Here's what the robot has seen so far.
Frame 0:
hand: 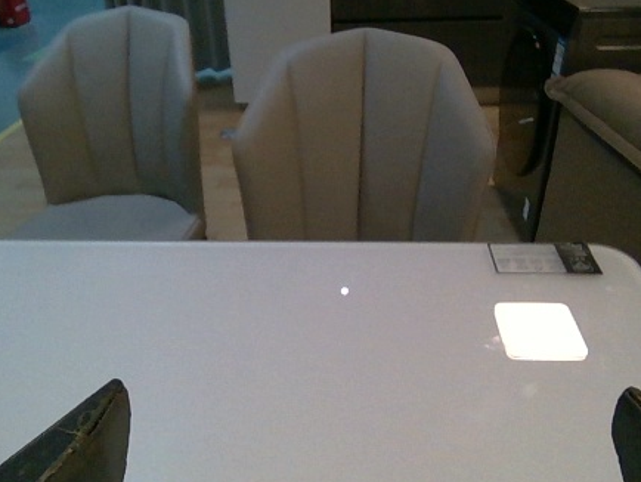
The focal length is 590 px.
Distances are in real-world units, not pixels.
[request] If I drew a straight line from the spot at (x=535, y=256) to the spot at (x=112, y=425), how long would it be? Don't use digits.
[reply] seventy-eight centimetres
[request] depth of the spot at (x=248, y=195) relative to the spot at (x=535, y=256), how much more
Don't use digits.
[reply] twenty-two centimetres
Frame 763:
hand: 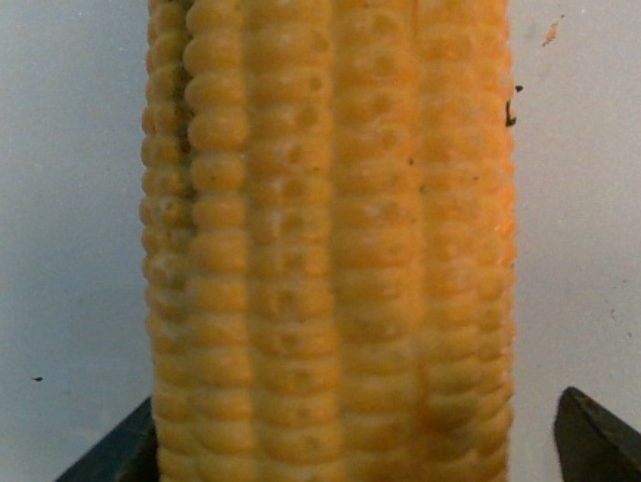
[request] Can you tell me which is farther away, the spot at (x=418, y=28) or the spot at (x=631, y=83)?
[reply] the spot at (x=631, y=83)
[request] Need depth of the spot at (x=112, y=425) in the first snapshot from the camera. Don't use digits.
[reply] nine centimetres
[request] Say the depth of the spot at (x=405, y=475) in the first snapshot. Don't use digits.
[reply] forty-nine centimetres
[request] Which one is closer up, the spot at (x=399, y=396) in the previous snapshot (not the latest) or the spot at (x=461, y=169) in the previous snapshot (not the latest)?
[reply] the spot at (x=399, y=396) in the previous snapshot (not the latest)
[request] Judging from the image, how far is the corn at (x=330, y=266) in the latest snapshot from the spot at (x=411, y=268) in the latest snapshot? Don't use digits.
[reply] one centimetre
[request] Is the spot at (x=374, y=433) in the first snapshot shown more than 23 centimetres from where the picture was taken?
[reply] yes
